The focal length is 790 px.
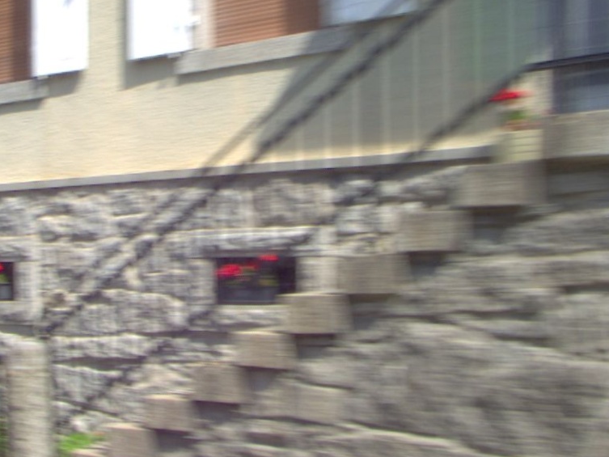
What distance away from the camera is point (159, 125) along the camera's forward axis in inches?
225

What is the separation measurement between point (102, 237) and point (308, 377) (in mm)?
2492

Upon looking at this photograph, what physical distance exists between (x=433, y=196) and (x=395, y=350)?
4.58ft

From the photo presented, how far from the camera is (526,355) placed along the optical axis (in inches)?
140

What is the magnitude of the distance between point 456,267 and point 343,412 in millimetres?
831

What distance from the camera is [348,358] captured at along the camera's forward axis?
3.82 meters

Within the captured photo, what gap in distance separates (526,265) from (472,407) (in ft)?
2.05

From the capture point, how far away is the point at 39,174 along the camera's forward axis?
6064mm

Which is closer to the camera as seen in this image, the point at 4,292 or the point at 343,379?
the point at 343,379

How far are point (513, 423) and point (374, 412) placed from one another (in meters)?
0.60

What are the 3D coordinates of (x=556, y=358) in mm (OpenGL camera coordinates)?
(1022, -529, -3518)

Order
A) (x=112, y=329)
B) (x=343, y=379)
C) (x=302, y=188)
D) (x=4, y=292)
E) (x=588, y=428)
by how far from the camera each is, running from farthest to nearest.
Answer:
(x=4, y=292) → (x=112, y=329) → (x=302, y=188) → (x=343, y=379) → (x=588, y=428)

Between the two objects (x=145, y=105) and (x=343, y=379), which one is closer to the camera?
(x=343, y=379)

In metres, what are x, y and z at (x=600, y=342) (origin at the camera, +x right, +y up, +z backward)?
(1.17, -0.45, -3.47)

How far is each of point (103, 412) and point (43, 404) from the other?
1.47 meters

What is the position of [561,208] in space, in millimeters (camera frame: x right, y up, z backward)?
(1033, 69, -3560)

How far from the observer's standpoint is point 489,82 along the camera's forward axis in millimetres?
4884

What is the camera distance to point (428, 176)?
4908mm

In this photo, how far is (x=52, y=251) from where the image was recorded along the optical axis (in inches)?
233

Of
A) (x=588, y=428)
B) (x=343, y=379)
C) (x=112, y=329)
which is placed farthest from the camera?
(x=112, y=329)

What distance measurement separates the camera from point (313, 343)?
154 inches

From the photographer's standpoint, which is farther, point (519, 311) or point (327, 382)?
point (327, 382)

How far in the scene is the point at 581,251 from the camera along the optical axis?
3.49 m
